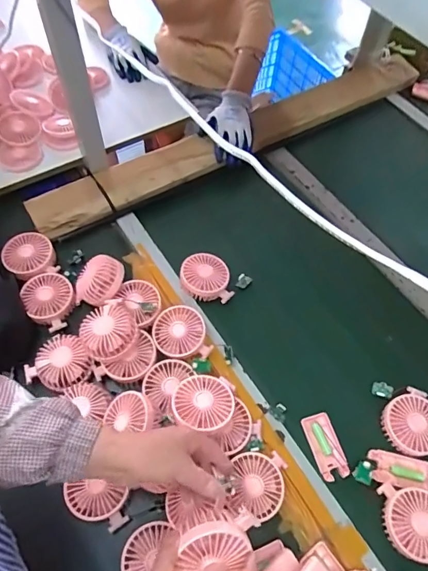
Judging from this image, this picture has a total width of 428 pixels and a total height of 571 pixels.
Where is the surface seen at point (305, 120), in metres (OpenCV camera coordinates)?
(0.228, -0.415, 1.016)

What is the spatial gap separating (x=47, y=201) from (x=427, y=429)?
0.78 metres

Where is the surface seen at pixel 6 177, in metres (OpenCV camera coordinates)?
(-0.428, -0.222, 0.834)

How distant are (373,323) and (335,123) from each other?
567 mm

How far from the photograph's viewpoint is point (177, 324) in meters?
0.68

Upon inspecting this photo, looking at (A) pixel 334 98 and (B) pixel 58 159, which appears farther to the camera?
(A) pixel 334 98

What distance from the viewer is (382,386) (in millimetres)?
687

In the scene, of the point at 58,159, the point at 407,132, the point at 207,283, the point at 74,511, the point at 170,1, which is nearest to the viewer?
the point at 74,511

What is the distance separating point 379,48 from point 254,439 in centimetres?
110.9

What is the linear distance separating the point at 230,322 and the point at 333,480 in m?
0.31

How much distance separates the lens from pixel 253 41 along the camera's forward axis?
1.03m

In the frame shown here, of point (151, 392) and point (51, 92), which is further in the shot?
point (51, 92)

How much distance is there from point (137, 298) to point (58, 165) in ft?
1.28

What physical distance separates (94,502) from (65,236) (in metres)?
0.49

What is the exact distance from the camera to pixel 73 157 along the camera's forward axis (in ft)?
2.92

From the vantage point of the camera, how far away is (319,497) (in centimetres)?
59.7

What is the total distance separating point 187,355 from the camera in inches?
26.15

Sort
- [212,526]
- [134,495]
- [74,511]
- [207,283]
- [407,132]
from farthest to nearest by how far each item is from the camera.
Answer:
1. [407,132]
2. [207,283]
3. [134,495]
4. [74,511]
5. [212,526]

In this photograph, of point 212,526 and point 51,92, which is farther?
point 51,92

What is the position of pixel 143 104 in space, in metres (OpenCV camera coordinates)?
(-0.188, -0.484, 1.080)

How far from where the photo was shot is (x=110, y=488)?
0.56 meters

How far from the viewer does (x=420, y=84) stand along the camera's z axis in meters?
1.18

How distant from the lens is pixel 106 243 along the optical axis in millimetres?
837
